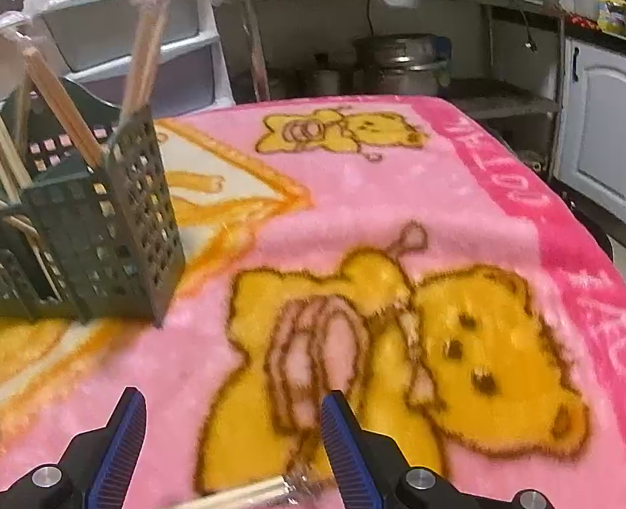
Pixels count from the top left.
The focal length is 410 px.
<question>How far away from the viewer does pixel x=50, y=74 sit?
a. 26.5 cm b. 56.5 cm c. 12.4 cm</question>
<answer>c.</answer>
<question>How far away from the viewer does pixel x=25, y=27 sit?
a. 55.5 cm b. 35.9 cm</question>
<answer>a.</answer>
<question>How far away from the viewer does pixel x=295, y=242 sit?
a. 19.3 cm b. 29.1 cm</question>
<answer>b.</answer>
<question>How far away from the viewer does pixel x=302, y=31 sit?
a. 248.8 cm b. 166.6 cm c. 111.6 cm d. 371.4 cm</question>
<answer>c.</answer>
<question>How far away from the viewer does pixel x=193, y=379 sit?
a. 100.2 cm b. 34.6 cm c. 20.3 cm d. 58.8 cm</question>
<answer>c.</answer>
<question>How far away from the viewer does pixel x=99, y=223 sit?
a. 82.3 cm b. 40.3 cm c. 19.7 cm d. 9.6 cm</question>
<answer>c.</answer>
